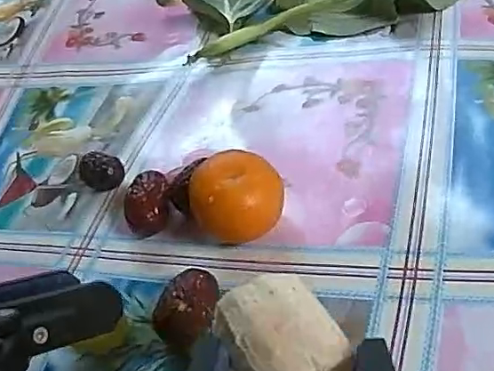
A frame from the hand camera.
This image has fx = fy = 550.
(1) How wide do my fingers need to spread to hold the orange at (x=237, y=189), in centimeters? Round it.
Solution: 4 centimetres
